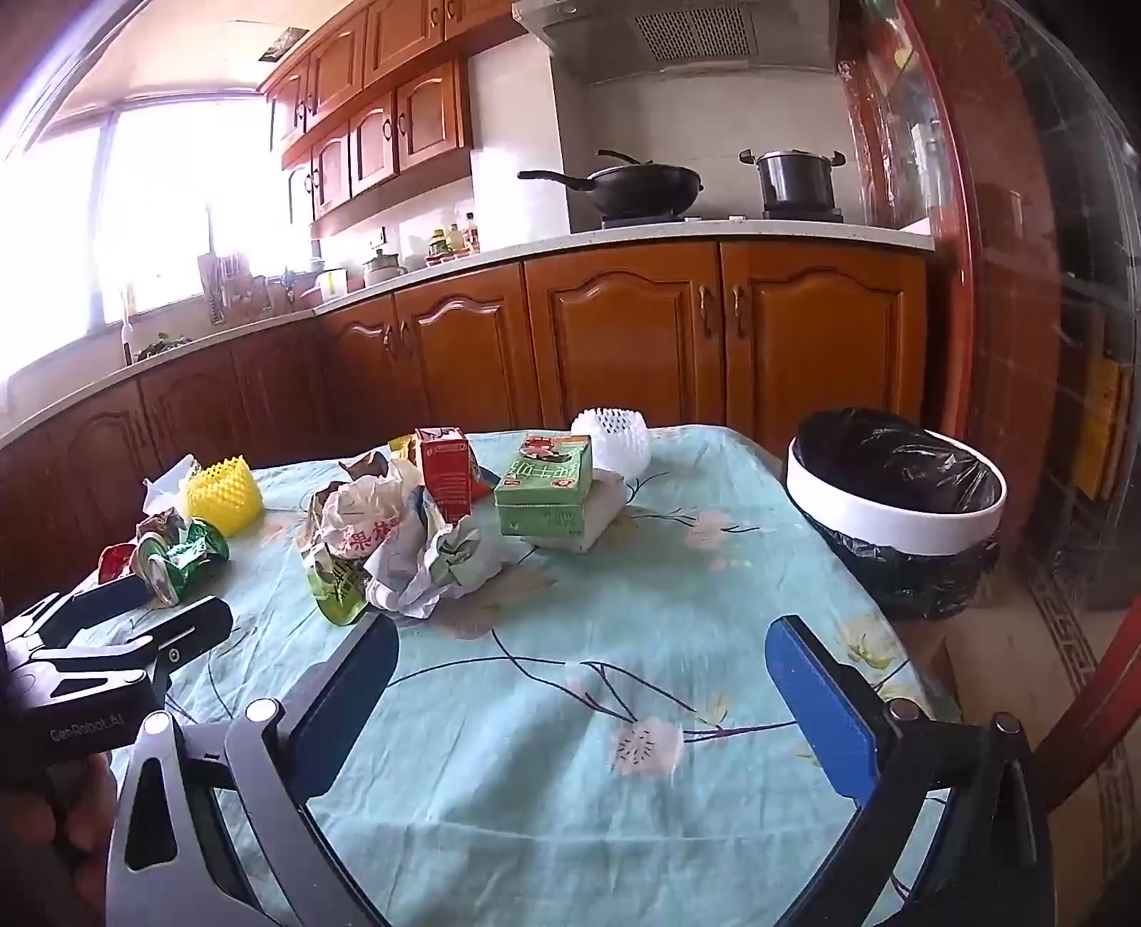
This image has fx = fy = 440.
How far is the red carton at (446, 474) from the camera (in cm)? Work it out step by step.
Actual span: about 3.1 cm
Endpoints: (423, 477), (470, 472)
Apparent span = sqrt((470 - 423)^2 + (477 - 472)^2) = 47 px
Depth = focal length * actual span / apparent span = 440 * 3.1 / 47 = 29.0 cm
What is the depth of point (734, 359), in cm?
85.5
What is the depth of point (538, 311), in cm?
98.3
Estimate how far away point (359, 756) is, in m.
0.15
